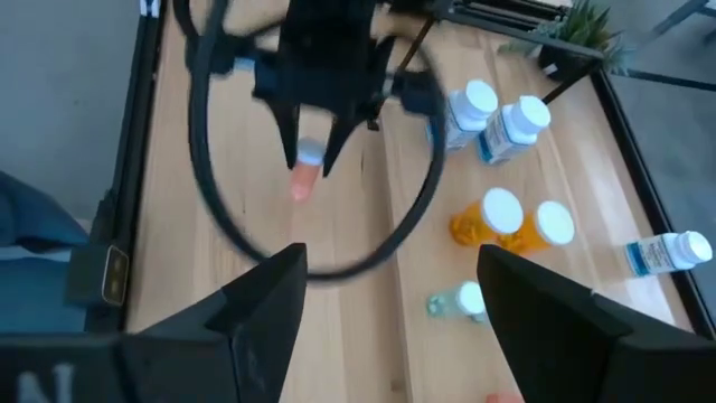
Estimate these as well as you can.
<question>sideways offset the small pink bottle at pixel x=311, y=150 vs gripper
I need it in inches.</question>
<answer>left: 1.9</answer>
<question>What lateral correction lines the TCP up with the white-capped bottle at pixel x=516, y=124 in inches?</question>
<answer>right: 6.5</answer>
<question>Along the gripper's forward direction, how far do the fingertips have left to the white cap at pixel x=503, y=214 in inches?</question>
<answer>8.6</answer>
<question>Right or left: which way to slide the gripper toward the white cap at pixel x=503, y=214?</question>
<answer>right</answer>
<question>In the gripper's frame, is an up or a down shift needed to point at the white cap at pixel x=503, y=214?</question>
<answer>down</answer>
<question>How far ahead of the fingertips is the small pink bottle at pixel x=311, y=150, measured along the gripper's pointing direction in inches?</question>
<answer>8.1</answer>
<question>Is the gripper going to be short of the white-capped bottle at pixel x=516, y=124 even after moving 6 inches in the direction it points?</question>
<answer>Yes.</answer>
